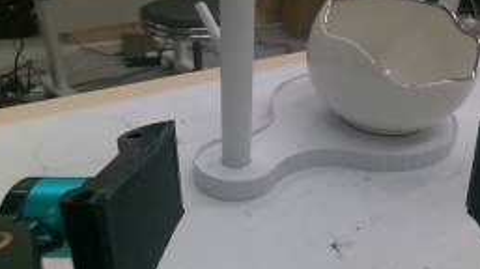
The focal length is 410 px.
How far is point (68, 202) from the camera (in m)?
0.065
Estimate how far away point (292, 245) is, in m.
0.235
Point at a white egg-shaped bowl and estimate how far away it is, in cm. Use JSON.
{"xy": [393, 51], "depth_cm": 37.2}
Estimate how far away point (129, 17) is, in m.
1.782
